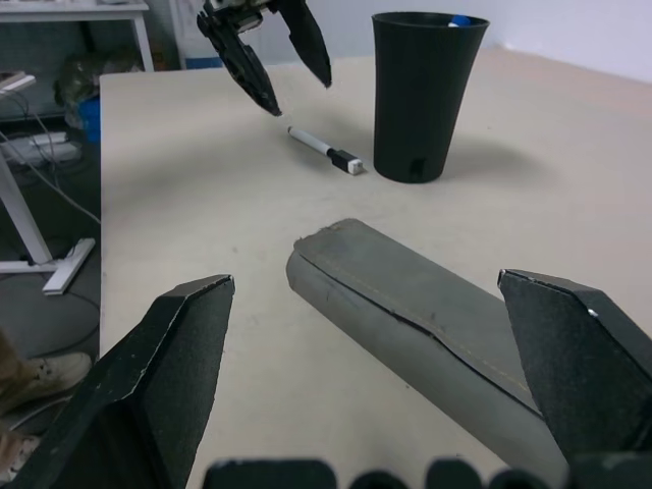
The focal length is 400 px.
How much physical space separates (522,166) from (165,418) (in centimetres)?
36.8

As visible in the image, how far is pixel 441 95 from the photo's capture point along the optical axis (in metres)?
0.284

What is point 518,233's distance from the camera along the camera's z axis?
0.877 feet

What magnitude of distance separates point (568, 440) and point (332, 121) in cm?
40.5

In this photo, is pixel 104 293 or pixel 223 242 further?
pixel 223 242

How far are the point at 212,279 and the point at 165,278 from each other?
0.477 ft

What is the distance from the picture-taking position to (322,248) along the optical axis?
0.666ft

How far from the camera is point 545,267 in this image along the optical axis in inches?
9.43

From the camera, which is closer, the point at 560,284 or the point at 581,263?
the point at 560,284

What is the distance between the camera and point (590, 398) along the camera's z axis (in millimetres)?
69

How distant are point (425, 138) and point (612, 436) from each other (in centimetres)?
26.4

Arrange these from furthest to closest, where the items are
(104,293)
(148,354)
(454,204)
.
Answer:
(454,204) > (104,293) > (148,354)

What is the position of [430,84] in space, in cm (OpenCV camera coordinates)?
(7.6, -11.1, 27.8)

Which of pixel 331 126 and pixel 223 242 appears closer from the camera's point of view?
pixel 223 242

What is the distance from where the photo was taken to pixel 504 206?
0.297 metres

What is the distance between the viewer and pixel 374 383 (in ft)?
0.570

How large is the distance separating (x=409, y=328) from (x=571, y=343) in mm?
94

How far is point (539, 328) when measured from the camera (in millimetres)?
85

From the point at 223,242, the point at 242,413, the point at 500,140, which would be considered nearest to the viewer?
the point at 242,413

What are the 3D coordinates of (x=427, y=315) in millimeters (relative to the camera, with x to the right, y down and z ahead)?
(44, 30, 167)

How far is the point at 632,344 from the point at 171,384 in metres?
0.075

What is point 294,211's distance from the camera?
288mm

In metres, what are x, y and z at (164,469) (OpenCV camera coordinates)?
(-0.025, 0.036, 0.064)
